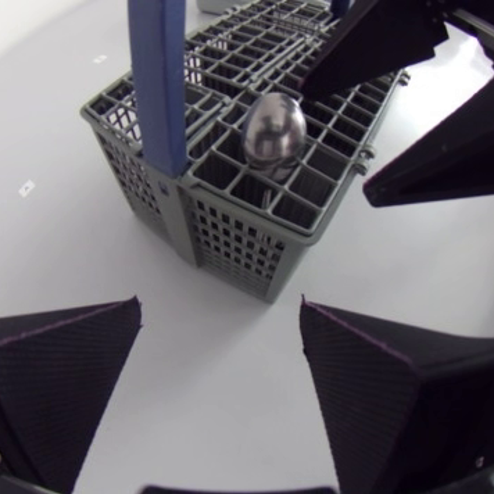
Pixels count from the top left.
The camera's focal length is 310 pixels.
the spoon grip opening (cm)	2.5
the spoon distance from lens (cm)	12.0
